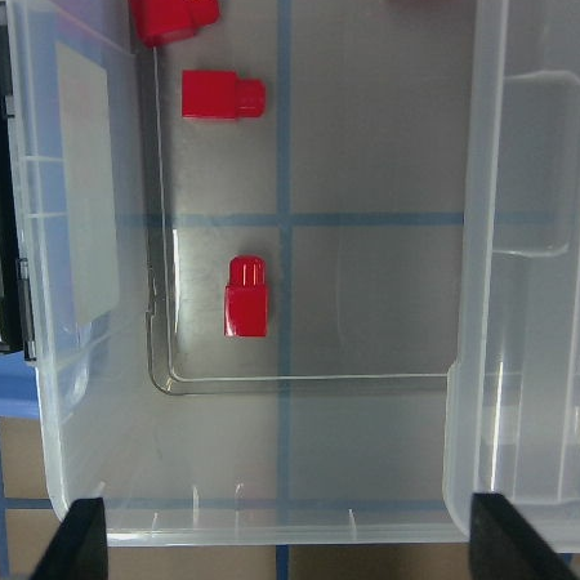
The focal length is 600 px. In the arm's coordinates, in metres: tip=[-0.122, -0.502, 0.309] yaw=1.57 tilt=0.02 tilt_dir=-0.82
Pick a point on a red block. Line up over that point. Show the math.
Red block: at (248, 291)
Where the gripper would land: (264, 324)
Gap right in the image ≈ -0.011 m
Gap up in the image ≈ 0.024 m
Image right, in the arm's axes = (cos(yaw), sin(yaw)) = (cos(1.57), sin(1.57)) = (0.001, 1.000)
Image up, in the arm's axes = (-sin(yaw), cos(yaw)) = (-1.000, 0.001)
Move = gap right · image right + gap up · image up = -0.011 · (0.001, 1.000) + 0.024 · (-1.000, 0.001) = (-0.024, -0.011) m
Goal = tip + move = (-0.122, -0.502) + (-0.024, -0.011) = (-0.146, -0.513) m
Length of the move = √((-0.024)² + (-0.011)²) = 0.026 m
Lined up to begin with (within 0.02 m)? 0.026 ≥ 0.02, so no
